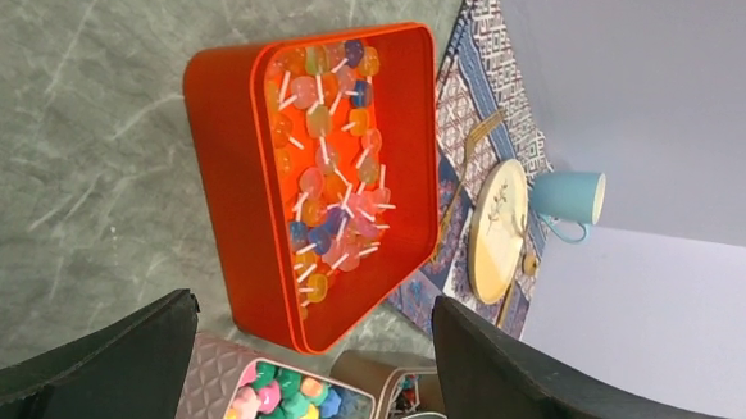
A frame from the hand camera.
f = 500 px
(1) What is the lateral distance, with direction, from the gripper tips to the orange tray at pixel (226, 104)?
Solution: left: 2.0 in
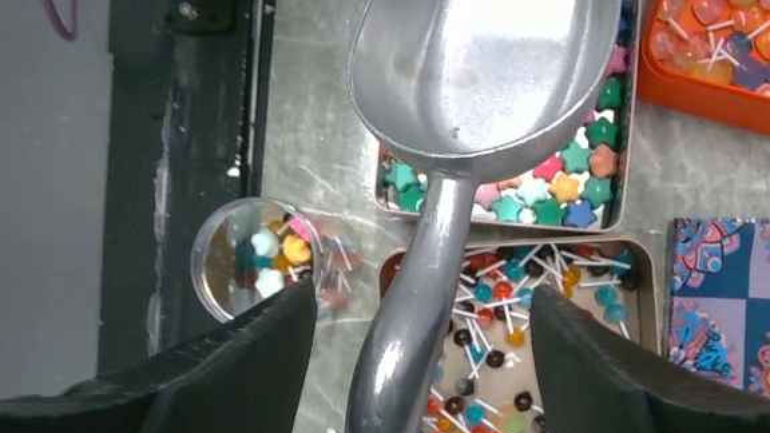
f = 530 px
(2) What is the lateral distance, with direction, from the gripper tips to the orange tray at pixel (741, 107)?
Solution: right: 8.2 in
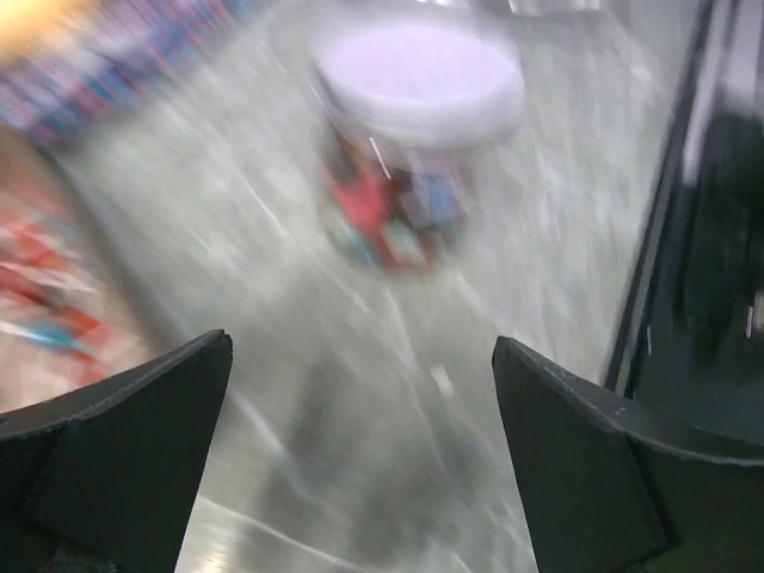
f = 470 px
(3) What is the lateral distance, with direction, from the gripper tips to the lid at pixel (427, 80)?
Solution: right: 1.0 in
